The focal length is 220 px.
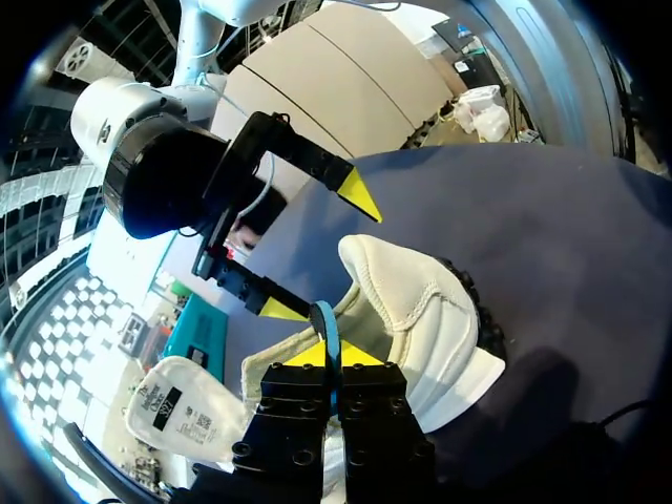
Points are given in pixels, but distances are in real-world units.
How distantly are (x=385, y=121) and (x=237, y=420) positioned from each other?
2.50 m

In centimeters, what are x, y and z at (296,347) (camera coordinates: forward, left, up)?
(13.3, 2.4, -5.7)

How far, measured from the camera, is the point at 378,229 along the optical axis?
0.31 metres

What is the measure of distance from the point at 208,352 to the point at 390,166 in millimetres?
595

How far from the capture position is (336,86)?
169.8 centimetres

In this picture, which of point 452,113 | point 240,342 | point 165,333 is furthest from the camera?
point 165,333

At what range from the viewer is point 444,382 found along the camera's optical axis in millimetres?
90

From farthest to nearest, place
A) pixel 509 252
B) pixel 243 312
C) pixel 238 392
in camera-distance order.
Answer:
1. pixel 243 312
2. pixel 238 392
3. pixel 509 252

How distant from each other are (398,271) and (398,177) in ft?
1.06

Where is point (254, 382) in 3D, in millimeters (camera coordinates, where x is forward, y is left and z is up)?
(121, 52, -81)

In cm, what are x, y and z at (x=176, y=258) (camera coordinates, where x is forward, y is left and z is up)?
(205.4, 177.8, -1.9)

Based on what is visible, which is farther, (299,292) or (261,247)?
(261,247)

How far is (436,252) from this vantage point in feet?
0.69

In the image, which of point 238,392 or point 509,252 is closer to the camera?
point 509,252

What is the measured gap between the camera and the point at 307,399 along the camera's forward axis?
0.07 m

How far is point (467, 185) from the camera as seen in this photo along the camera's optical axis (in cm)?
22.3

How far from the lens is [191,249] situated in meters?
2.08

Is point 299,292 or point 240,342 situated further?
point 240,342

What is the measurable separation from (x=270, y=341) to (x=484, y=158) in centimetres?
43.3

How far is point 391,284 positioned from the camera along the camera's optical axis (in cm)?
8.4

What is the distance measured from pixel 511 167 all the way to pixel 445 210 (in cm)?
10.3

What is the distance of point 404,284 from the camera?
0.08 metres

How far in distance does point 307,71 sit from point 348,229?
2095 millimetres
